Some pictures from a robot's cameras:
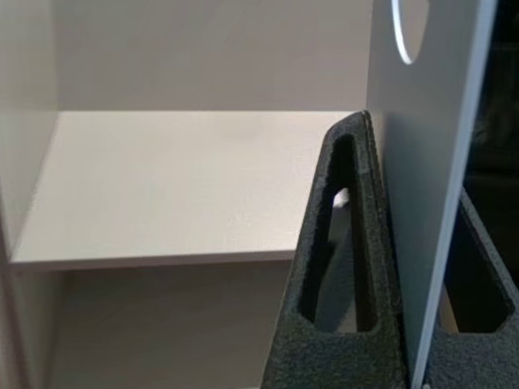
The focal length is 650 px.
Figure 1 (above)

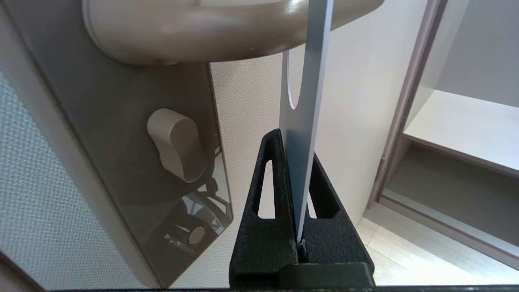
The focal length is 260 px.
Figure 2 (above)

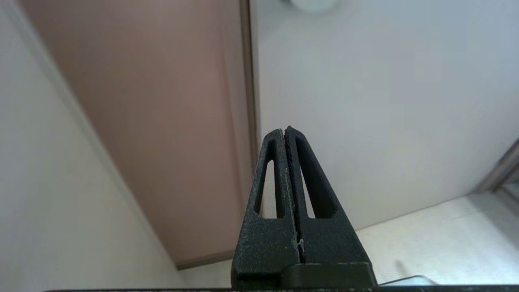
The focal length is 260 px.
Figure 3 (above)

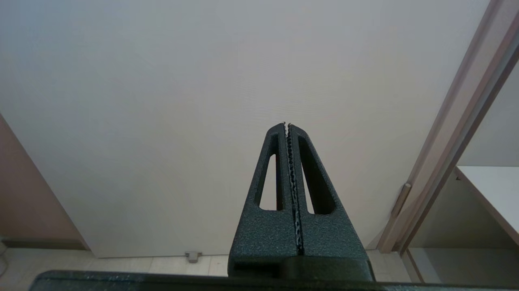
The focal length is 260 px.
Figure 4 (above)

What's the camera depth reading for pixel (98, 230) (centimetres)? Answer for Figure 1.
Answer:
97.8 centimetres
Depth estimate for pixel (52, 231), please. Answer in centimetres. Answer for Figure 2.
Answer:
13.7 centimetres
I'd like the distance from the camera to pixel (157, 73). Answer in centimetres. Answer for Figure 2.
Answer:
14.3 centimetres
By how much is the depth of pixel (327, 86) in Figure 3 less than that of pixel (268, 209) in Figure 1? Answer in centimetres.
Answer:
53.7 centimetres
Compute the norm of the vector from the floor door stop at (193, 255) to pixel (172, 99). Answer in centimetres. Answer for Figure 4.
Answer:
54.4 centimetres
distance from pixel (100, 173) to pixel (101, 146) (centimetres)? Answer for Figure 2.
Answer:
1.6 centimetres
